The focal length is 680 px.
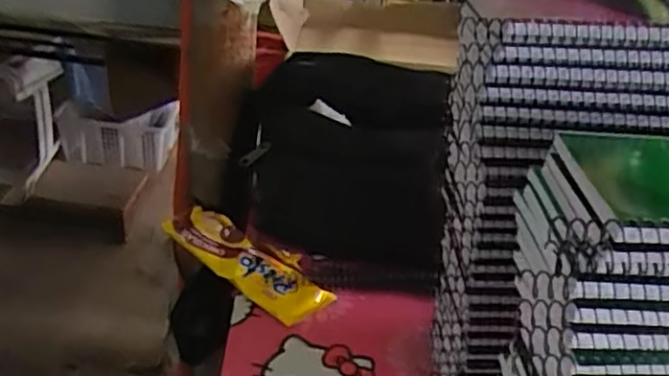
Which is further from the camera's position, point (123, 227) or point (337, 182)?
point (123, 227)

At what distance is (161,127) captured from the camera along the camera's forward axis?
2048 mm

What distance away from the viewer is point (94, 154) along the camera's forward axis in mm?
2068

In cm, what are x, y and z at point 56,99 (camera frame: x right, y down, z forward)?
(-84.6, -26.9, 205.6)

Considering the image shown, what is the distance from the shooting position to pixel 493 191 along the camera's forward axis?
1.254ft

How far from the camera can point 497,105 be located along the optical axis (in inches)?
14.11

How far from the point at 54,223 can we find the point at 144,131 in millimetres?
374

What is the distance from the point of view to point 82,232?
1.968 metres

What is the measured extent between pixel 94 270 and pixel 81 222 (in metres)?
0.165

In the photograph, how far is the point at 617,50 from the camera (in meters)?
0.342

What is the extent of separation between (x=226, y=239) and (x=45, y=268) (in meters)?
1.517

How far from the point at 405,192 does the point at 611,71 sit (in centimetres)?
23.3

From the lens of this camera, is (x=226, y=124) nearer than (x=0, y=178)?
Yes

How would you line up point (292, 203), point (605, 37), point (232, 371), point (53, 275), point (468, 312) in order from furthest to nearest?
1. point (53, 275)
2. point (292, 203)
3. point (232, 371)
4. point (468, 312)
5. point (605, 37)

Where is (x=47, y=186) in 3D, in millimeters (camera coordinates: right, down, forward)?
(-865, -4, 2038)

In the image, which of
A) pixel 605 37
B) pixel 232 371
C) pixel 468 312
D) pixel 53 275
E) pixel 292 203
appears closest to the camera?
pixel 605 37

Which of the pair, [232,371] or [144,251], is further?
[144,251]

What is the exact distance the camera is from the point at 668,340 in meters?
0.282

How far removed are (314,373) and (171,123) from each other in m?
1.643

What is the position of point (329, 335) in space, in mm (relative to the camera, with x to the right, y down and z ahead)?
(-4, 117, 540)

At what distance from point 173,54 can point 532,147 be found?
1.340 metres

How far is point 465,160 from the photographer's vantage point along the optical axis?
1.219 ft

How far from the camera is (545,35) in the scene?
33.4 centimetres
